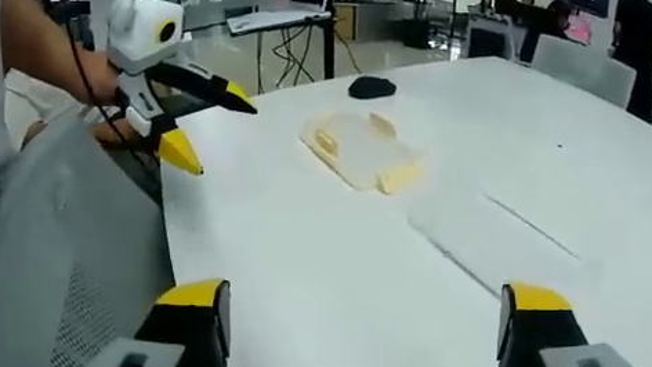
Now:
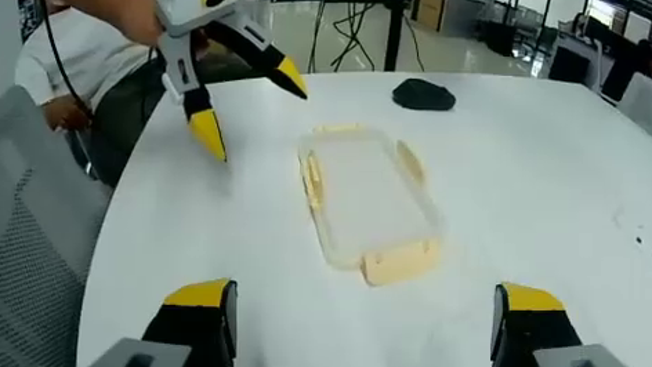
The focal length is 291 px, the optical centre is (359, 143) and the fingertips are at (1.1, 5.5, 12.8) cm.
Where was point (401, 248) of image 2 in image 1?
[397, 167]
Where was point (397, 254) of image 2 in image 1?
[396, 172]
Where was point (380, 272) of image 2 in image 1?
[390, 185]
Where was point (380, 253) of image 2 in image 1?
[387, 174]
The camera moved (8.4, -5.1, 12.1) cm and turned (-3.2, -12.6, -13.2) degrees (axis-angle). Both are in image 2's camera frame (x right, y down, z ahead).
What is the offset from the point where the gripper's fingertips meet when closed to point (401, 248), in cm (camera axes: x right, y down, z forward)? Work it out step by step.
Match in image 1: (397, 167)
Lens distortion: small
Corrected for the turn = (397, 167) rotated by (3.2, 12.6, 13.2) degrees = (459, 168)
Shift in y = 168 − 248 = -80 px
Pixels from centre = 168 − 143 = 25 px
Depth = (focal length × move down − pixels from centre × move ahead) / shift = (291 × (-5.1) − 25 × 12.1) / (-80) = (-1484.1 − 302.5) / (-80) = -1786.6 / (-80) = 22.3 cm
Right of the camera ≈ 3.4 cm
Down from the camera ≈ 8.4 cm
From the fingertips = (right, down, depth) − fingertips = (3.4, 8.4, 22.3) − (1.1, 5.5, 12.8) = (2.3, 2.9, 9.5) cm
Would the fingertips close on that exact spot? no
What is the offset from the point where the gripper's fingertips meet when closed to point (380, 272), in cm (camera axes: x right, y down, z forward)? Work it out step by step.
Match in image 1: (390, 185)
Lens distortion: too large to triangulate
Estimated depth ≈ 20.2 cm
Right of the camera ≈ 1.6 cm
Down from the camera ≈ 9.6 cm
From the fingertips = (right, down, depth) − fingertips = (1.6, 9.6, 20.2) − (1.1, 5.5, 12.8) = (0.5, 4.1, 7.4) cm
Would the fingertips close on that exact spot? no
